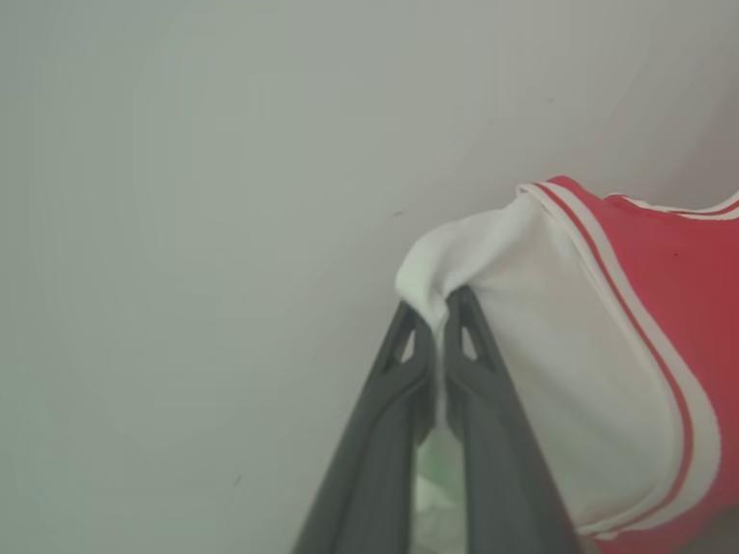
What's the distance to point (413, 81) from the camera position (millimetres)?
I'd say 265 millimetres.
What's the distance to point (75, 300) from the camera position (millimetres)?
I'd say 315 millimetres.
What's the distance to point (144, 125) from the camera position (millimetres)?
I'd say 268 millimetres.
